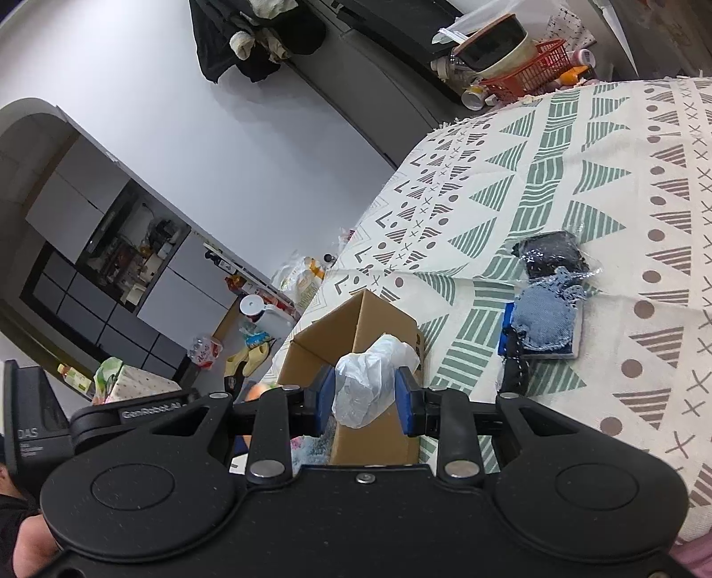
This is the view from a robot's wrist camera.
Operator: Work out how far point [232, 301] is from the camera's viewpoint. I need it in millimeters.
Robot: 2513 mm
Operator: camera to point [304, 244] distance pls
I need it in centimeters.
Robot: 154.4 cm
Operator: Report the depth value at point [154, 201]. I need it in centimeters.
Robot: 241.6 cm
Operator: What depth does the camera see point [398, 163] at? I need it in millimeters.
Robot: 1699 mm
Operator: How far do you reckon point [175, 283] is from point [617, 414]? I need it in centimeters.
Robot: 265.6 cm
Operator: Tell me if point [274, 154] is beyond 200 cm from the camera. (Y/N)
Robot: N
